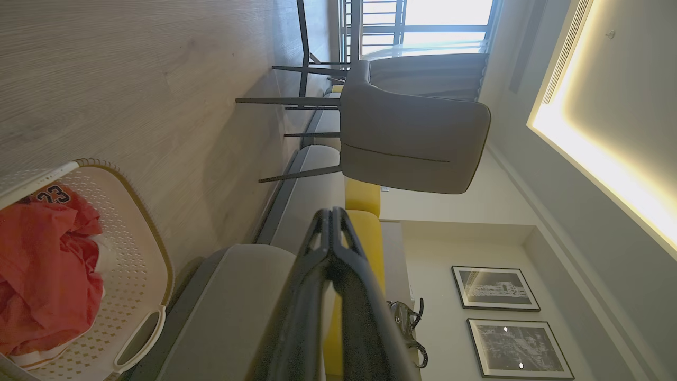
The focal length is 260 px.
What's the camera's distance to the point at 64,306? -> 0.36 m.
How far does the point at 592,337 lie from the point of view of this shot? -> 1.75 m.
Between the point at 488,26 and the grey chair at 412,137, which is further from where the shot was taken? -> The point at 488,26.
